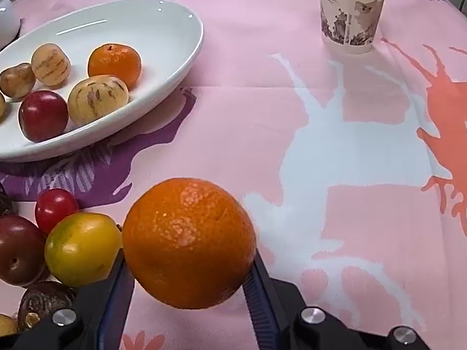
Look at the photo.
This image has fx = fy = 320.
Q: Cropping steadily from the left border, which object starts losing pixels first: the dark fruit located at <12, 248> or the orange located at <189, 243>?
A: The dark fruit
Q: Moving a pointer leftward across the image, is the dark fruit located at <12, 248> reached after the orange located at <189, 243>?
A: Yes
